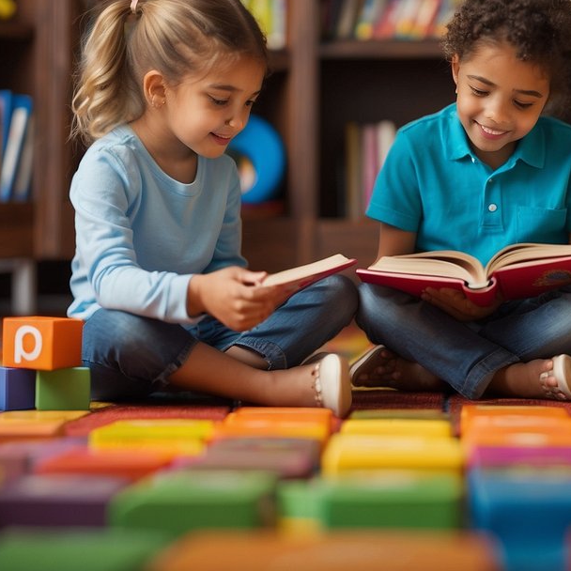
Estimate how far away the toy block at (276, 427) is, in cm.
100.2
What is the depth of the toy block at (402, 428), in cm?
99.3
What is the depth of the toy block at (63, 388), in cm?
124.2
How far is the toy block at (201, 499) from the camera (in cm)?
64.5
